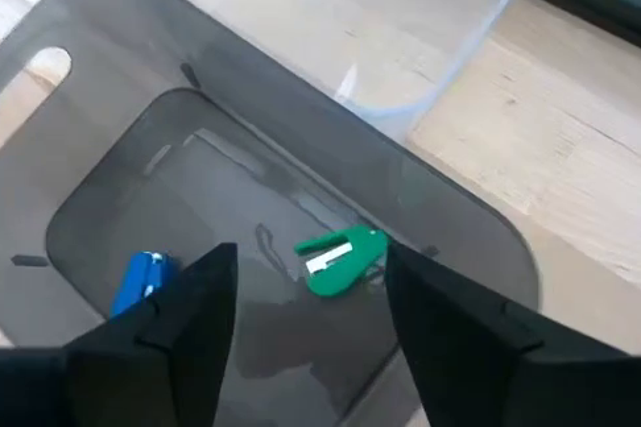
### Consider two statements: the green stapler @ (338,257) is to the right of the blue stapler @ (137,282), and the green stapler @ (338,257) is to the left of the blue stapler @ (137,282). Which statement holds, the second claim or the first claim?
the first claim

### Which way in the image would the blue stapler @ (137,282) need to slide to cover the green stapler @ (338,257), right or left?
right

